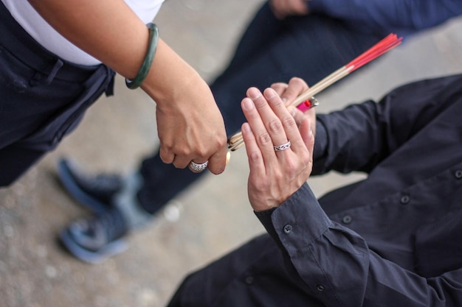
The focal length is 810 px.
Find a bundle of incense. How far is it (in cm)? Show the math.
Position in the image: (330, 80)
Edge pixels: (228, 148), (401, 37)
Span in the image = sqrt((401 - 228)^2 + (148 - 37)^2) = 206 px
Physical span: about 33.0 cm
Depth = focal length * physical span / span in the image = 810 * 33.0 / 206 = 129.8 cm
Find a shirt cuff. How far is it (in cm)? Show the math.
Position in the image: (295, 221)
Edge pixels: (270, 235), (320, 207)
Span in the image = sqrt((320 - 270)^2 + (235 - 207)^2) = 57 px
Physical span: about 8.1 cm
Depth = focal length * physical span / span in the image = 810 * 8.1 / 57 = 115.1 cm
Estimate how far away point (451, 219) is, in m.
1.206
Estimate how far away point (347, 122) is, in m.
1.426
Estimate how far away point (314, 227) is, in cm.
114.7
